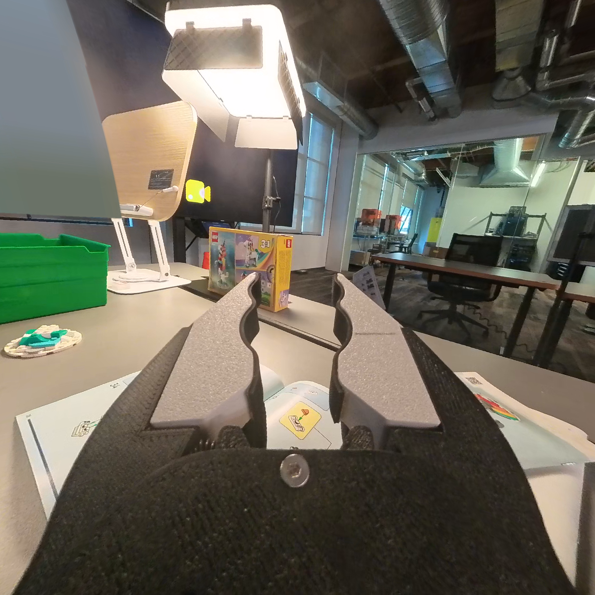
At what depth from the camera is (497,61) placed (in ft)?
8.997

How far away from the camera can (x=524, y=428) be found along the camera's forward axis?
21.8cm

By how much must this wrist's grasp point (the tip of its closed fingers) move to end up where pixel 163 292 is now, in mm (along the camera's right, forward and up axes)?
(-285, 378, -3)

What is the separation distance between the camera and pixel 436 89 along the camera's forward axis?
10.585 ft

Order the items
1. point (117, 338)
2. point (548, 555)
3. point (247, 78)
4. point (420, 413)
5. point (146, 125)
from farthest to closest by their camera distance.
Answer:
point (146, 125)
point (247, 78)
point (117, 338)
point (420, 413)
point (548, 555)

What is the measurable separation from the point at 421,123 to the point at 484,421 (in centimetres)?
552.2

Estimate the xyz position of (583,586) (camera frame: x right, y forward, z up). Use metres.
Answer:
(0.141, 0.123, -0.142)

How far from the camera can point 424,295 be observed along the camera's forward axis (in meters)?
4.063

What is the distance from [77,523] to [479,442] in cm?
8.5

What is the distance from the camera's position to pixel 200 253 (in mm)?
2759

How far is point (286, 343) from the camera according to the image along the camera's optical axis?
35.1cm

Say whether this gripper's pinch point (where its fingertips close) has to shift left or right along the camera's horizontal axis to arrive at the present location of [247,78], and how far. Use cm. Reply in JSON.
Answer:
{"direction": "left", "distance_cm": 9.1}

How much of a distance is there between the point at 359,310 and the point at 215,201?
192.4 cm

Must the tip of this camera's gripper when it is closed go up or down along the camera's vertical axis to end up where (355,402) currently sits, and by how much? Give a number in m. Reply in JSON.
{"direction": "down", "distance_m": 0.042}

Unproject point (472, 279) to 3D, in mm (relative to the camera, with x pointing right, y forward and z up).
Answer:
(1693, 2417, 169)

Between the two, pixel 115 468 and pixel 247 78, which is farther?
pixel 247 78

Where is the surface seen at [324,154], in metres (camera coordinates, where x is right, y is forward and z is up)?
(0.548, 4.991, 2.865)

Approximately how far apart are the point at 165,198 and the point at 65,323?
27.6cm

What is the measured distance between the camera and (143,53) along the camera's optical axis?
1.284 meters

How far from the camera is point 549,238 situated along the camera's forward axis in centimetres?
439.5

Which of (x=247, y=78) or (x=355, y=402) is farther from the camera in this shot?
(x=247, y=78)

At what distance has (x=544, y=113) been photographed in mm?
3355

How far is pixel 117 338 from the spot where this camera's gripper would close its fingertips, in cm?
29.7

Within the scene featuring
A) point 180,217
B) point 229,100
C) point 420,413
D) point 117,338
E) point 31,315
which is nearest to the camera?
point 420,413

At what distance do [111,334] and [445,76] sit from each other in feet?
13.997

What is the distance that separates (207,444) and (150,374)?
28mm

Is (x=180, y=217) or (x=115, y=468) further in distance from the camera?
(x=180, y=217)
